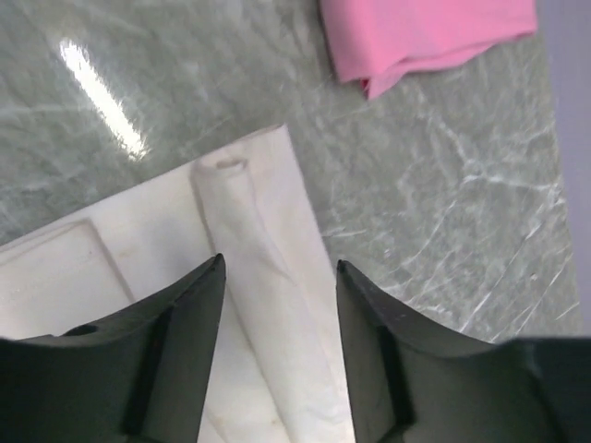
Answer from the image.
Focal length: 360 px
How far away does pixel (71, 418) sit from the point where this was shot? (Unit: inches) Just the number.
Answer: 2.1
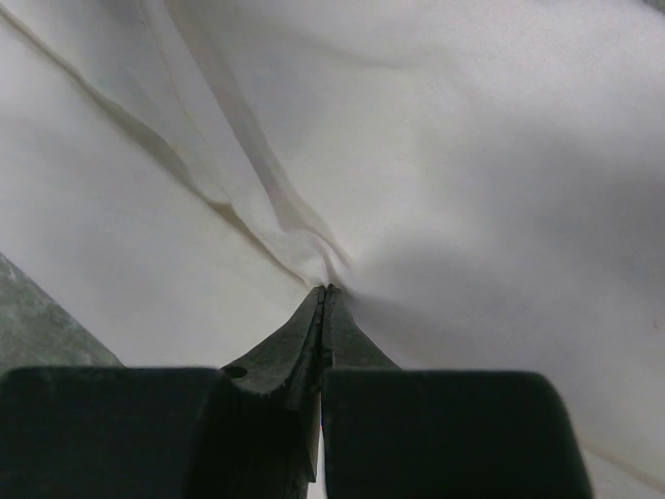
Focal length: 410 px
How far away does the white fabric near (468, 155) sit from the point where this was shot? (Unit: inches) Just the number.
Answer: 4.8
